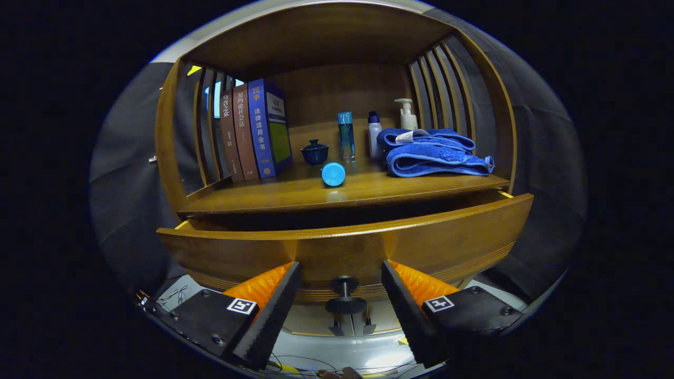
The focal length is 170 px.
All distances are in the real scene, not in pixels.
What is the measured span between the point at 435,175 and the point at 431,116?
10.39 inches

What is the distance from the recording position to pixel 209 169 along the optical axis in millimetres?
285

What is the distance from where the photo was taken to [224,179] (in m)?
0.327

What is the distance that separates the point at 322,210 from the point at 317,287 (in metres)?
0.091

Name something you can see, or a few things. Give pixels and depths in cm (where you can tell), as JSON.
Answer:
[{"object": "white bottle", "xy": [374, 134]}, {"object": "pump bottle", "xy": [407, 113], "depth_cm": 36.4}, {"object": "wooden drawer", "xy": [347, 247], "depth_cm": 12.7}, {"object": "countertop", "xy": [295, 197], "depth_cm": 20.2}, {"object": "small dark lidded cup", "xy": [315, 151], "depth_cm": 38.1}, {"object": "folded blue towel", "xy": [434, 152], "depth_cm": 20.7}]

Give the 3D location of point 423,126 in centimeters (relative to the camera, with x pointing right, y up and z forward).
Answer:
(23.9, 23.4, 41.9)

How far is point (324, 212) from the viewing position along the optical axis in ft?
0.585

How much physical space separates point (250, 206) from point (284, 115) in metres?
0.384

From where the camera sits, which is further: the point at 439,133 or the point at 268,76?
the point at 268,76

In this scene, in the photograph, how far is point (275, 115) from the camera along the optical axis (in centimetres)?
36.1

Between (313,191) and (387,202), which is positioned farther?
(313,191)

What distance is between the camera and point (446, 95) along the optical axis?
27.1 centimetres

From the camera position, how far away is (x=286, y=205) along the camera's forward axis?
7.04 inches

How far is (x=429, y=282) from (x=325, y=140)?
47.9cm

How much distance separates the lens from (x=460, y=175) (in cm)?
21.6

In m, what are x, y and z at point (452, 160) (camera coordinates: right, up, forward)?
(0.158, 0.059, 0.201)

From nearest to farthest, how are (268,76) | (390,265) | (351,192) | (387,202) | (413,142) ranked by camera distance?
(390,265) < (387,202) < (351,192) < (413,142) < (268,76)

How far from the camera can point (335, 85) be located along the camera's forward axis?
1.347ft
